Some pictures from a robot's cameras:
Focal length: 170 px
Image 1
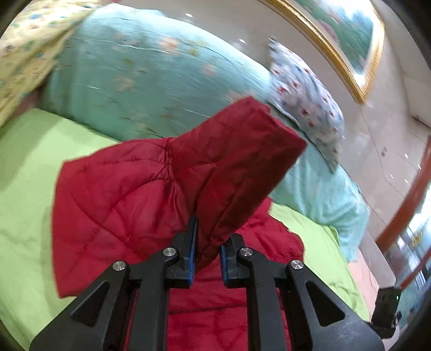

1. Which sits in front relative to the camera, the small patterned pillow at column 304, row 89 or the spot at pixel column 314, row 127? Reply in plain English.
Of the two, the small patterned pillow at column 304, row 89 and the spot at pixel column 314, row 127, the one nearest the camera is the small patterned pillow at column 304, row 89.
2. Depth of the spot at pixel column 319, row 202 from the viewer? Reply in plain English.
The distance from the camera to the spot at pixel column 319, row 202 is 68.8 centimetres.
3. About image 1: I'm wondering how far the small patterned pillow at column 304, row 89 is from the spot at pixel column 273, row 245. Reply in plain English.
The spot at pixel column 273, row 245 and the small patterned pillow at column 304, row 89 are 46.9 centimetres apart.
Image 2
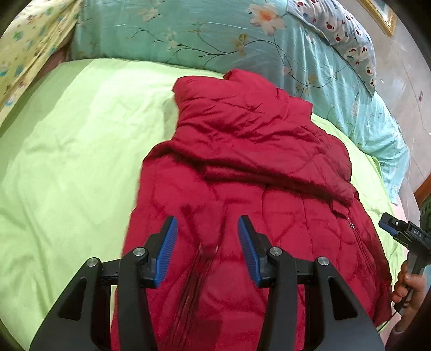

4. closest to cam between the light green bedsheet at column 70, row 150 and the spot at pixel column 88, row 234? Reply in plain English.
Depth-wise, of the light green bedsheet at column 70, row 150 and the spot at pixel column 88, row 234, the nearer is the spot at pixel column 88, row 234.
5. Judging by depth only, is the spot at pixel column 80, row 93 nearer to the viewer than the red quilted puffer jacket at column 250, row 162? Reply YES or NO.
NO
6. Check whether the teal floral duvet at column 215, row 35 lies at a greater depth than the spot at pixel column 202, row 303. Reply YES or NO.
YES
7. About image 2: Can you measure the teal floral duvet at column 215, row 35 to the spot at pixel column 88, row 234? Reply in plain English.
The straight-line distance between the teal floral duvet at column 215, row 35 and the spot at pixel column 88, row 234 is 48.9 centimetres.
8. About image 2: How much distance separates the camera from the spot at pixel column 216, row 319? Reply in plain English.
Looking through the camera, the spot at pixel column 216, row 319 is about 11.2 centimetres away.
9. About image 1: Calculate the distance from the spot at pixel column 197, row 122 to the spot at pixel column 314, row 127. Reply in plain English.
As the crow flies, the spot at pixel column 197, row 122 to the spot at pixel column 314, row 127 is 43.9 centimetres.
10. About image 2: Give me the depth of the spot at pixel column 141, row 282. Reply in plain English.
The distance from the camera to the spot at pixel column 141, row 282 is 6.0 centimetres.
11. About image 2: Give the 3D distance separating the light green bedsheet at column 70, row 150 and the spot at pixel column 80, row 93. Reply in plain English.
A string stretched from the light green bedsheet at column 70, row 150 to the spot at pixel column 80, row 93 would measure 17.5 centimetres.
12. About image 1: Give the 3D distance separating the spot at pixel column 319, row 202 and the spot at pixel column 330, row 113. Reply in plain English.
Going straight from the spot at pixel column 319, row 202 to the spot at pixel column 330, row 113 covers 43.7 centimetres.
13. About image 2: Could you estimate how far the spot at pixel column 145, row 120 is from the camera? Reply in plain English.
The spot at pixel column 145, row 120 sits 27.0 centimetres from the camera.
